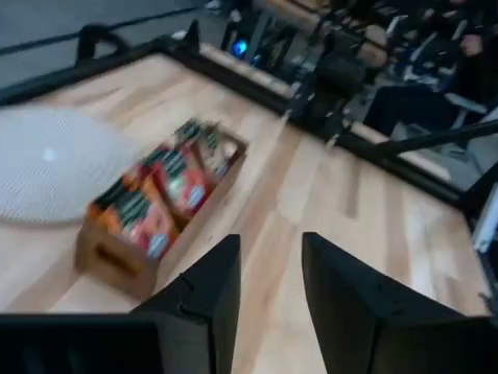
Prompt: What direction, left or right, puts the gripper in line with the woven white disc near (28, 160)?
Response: Left for the woven white disc near (28, 160).

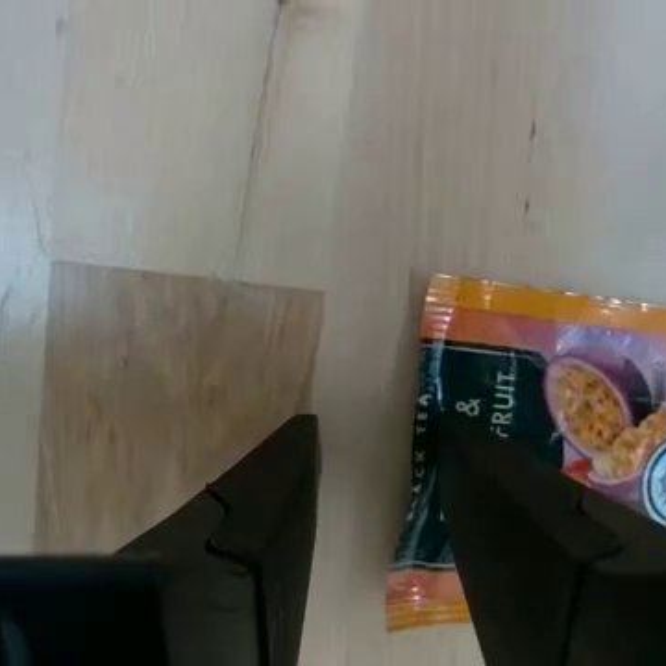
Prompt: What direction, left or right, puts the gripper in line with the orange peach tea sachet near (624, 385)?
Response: Right for the orange peach tea sachet near (624, 385).

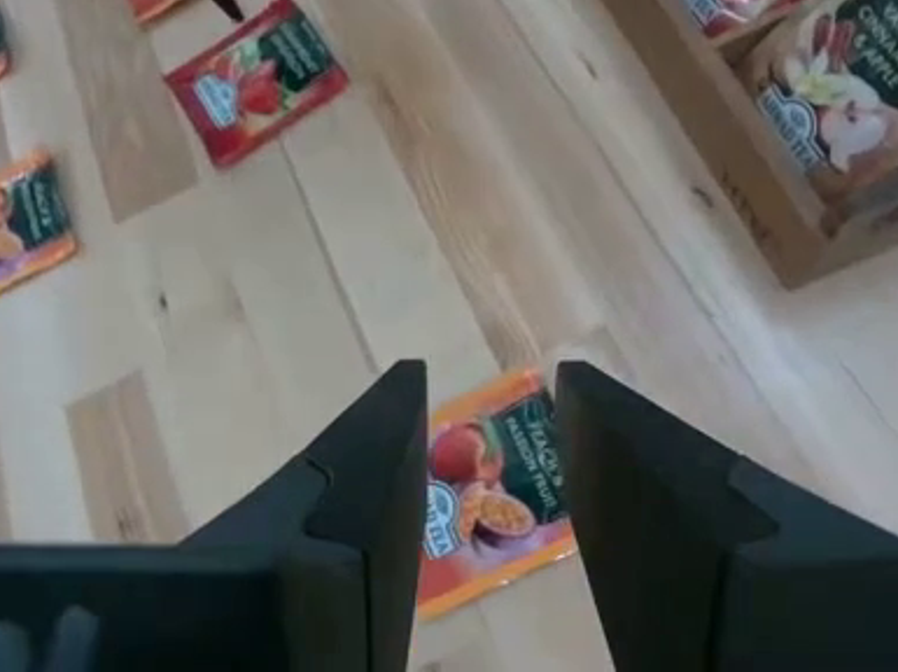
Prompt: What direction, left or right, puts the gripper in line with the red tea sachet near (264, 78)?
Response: Left for the red tea sachet near (264, 78).

